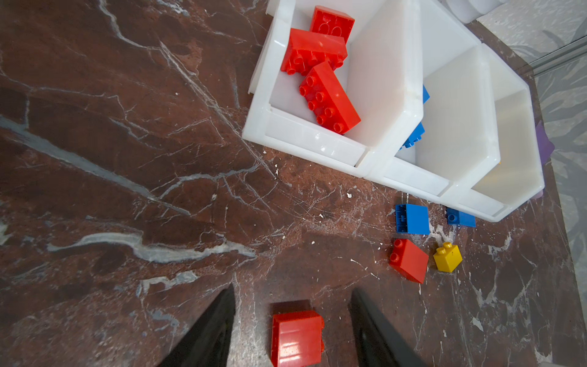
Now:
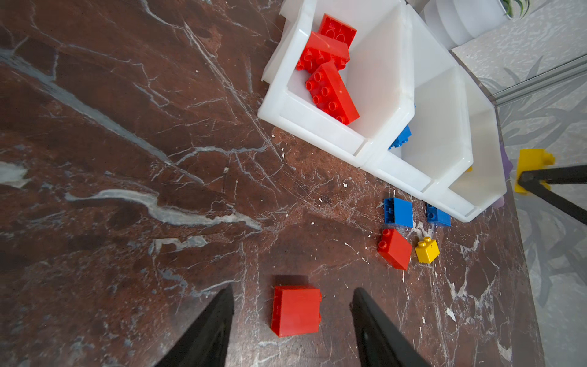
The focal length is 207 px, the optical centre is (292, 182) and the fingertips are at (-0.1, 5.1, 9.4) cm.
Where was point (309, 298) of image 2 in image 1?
[310, 327]
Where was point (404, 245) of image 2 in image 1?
[419, 256]
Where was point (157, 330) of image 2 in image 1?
out of view
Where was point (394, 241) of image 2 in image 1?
[407, 253]
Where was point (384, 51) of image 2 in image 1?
[386, 42]
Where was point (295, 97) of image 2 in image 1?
[280, 113]
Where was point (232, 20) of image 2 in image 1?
[212, 30]
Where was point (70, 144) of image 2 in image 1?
[49, 193]
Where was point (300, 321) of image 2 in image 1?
[301, 352]
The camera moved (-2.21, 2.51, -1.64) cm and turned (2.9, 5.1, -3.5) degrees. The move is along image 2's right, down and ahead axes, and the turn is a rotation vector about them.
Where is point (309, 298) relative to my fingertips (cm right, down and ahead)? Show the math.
In image 1: (310, 327)
Lens distortion: small
Corrected for the turn = (310, 327) rotated by (-2.9, -5.1, 3.5) degrees = (282, 343)
Parallax in y = 343 - 298 = 45 px
Pixels from centre = 343 - 182 = 161 px
Depth = (focal length × move down - pixels from centre × move ahead) / parallax = (207 × 2.51 - 161 × (-1.64)) / 45 = (519.57 - (-264.04)) / 45 = 783.61 / 45 = 17.4 cm
Right of the camera ≈ 1.5 cm
Down from the camera ≈ 9.2 cm
From the fingertips = (right, down, depth) - fingertips = (1.5, 9.2, 17.4) - (-0.1, 5.1, 9.4) = (1.6, 4.1, 8.0) cm
Between the fingers? no
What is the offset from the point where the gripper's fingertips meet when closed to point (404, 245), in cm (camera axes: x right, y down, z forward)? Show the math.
In image 1: (419, 256)
Lens distortion: small
Corrected for the turn = (419, 256) rotated by (-2.9, -5.1, 3.5) degrees = (392, 271)
Parallax in y = 271 - 245 = 26 px
Pixels from centre = 271 - 182 = 89 px
Depth = (focal length × move down - pixels from centre × move ahead) / parallax = (207 × 2.51 - 89 × (-1.64)) / 26 = (519.57 - (-145.96)) / 26 = 665.53 / 26 = 25.6 cm
Right of the camera ≈ 13.9 cm
Down from the camera ≈ 7.3 cm
From the fingertips = (right, down, depth) - fingertips = (13.9, 7.3, 25.6) - (-0.1, 5.1, 9.4) = (14.0, 2.2, 16.2) cm
Between the fingers? no
